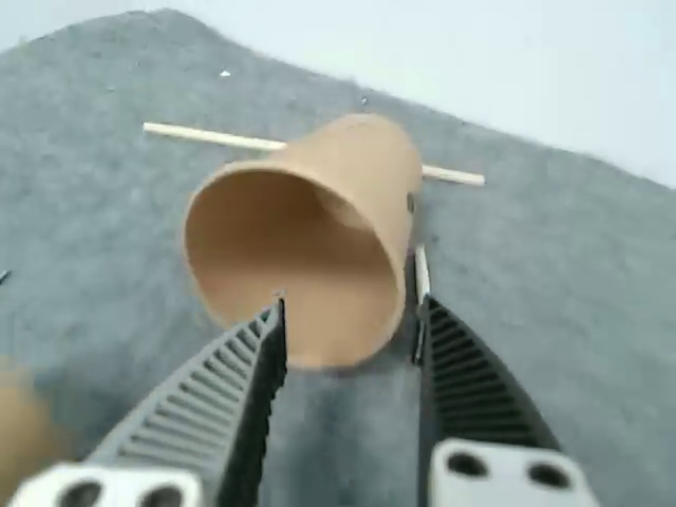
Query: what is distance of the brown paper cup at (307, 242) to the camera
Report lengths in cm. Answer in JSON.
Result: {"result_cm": 20}
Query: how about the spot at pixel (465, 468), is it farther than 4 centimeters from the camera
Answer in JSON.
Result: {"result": true}
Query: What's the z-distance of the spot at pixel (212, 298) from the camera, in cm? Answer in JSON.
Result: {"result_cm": 16}
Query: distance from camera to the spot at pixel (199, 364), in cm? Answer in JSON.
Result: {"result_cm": 10}
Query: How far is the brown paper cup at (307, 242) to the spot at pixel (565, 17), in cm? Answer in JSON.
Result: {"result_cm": 20}
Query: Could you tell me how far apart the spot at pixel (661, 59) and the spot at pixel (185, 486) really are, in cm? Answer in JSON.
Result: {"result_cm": 30}
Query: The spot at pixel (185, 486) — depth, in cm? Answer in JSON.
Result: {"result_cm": 7}
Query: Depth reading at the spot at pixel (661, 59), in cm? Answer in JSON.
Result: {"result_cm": 25}
